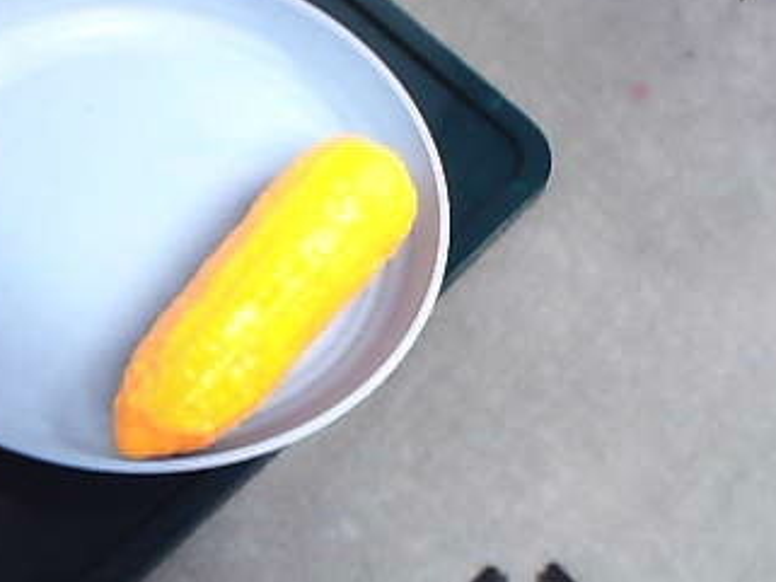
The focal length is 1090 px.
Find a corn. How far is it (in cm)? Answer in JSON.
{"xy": [329, 220], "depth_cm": 36.0}
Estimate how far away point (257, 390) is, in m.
0.35
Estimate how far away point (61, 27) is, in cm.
40.3
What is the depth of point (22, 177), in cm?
38.6
